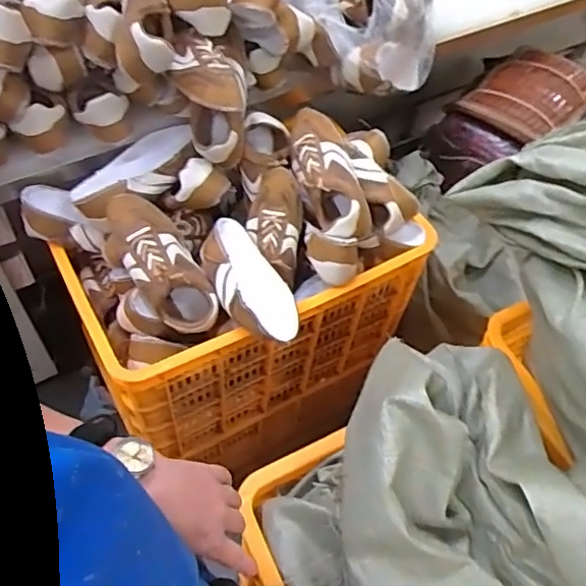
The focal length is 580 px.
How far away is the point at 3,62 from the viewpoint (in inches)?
31.30

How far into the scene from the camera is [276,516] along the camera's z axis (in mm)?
658

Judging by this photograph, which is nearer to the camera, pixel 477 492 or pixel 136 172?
pixel 477 492

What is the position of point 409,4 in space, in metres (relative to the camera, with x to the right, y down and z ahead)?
(0.211, -0.522, 1.042)

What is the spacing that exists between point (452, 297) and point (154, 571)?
992 mm

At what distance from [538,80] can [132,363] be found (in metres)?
1.170

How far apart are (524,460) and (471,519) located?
0.087 m

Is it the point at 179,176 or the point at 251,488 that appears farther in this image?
the point at 179,176

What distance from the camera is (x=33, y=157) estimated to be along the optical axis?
2.956 ft

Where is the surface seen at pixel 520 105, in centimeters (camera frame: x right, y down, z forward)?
(52.3, -43.2, 132.5)

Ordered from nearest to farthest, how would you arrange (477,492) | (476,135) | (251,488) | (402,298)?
1. (477,492)
2. (251,488)
3. (402,298)
4. (476,135)

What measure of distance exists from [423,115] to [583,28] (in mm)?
639

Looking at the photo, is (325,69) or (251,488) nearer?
(251,488)

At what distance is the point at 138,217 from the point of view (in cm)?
88.2

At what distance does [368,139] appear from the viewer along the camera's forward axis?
104.0 cm

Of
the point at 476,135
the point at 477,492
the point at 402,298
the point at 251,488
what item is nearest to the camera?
the point at 477,492

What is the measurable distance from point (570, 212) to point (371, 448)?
34.2cm

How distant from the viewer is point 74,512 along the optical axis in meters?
0.267

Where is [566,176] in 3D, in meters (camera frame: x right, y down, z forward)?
(0.315, -0.134, 0.664)

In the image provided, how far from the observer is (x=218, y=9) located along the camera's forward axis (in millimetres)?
860

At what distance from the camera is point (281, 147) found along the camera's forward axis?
98.9 centimetres

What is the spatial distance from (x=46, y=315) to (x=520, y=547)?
3.791 ft

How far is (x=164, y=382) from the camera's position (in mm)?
871
